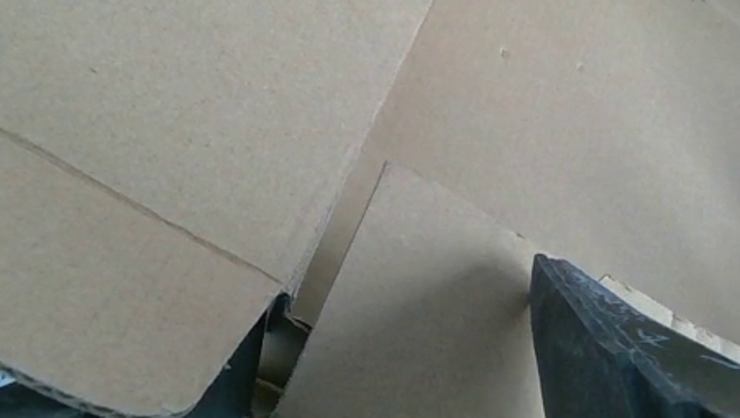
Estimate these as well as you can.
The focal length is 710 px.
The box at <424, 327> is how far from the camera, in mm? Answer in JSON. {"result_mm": 134}
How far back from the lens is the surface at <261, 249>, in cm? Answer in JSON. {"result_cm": 10.0}
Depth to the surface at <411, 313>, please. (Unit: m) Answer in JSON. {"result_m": 0.133}
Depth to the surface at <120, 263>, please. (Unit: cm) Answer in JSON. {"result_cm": 9.2}
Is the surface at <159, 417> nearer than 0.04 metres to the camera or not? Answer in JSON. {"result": false}
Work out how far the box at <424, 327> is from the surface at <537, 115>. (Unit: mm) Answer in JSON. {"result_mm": 133}
